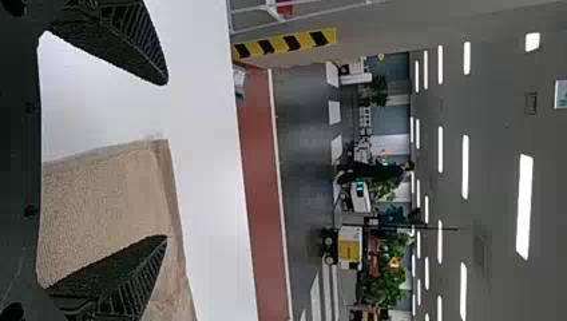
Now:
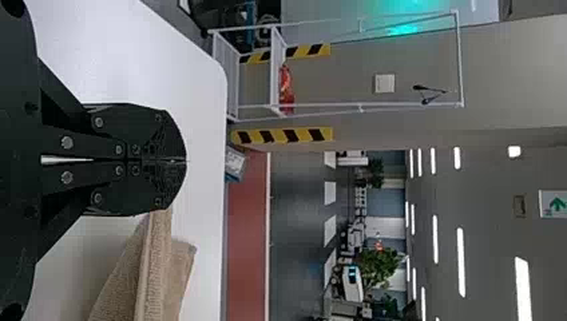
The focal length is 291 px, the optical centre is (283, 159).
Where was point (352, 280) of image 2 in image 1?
[360, 193]
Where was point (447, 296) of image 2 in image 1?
[449, 200]
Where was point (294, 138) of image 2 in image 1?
[296, 45]
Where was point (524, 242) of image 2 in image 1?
[532, 139]
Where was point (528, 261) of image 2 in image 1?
[534, 157]
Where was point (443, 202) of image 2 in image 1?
[449, 112]
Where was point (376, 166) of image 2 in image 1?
[380, 83]
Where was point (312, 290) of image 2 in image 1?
[323, 206]
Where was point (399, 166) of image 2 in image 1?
[403, 81]
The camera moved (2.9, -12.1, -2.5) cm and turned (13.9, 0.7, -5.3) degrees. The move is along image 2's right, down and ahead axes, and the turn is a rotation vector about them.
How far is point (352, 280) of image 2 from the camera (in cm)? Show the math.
Same point in image 1: (360, 193)
Lens distortion: small
With the camera's turn undone = (360, 193) rotated by (-13.9, -0.7, 5.3) degrees = (354, 275)
Shift in y = 275 - 280 = -5 px, too small to triangulate
Depth ≈ 706.6 cm
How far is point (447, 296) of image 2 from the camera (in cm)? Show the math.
Same point in image 1: (449, 200)
Lens distortion: small
With the camera's turn undone = (449, 200) rotated by (-13.9, -0.7, 5.3) degrees = (448, 292)
Shift in y = 292 - 296 = -4 px, too small to triangulate
Depth ≈ 657.1 cm
